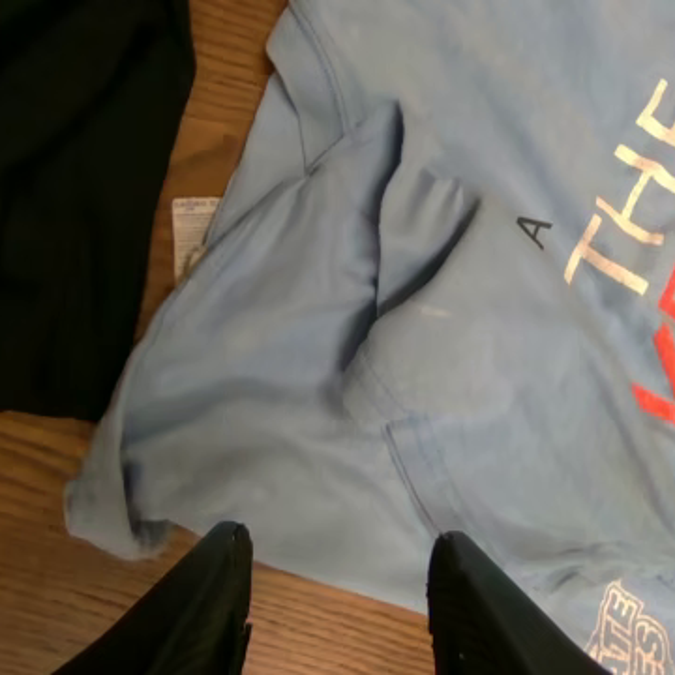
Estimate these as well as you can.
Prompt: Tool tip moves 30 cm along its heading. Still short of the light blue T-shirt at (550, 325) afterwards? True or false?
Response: false

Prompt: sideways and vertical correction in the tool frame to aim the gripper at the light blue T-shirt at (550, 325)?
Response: 8.1 cm right / 2.8 cm down

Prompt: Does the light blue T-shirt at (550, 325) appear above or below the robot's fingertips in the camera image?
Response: above

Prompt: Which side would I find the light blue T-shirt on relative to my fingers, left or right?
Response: right

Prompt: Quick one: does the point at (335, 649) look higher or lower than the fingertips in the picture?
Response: lower

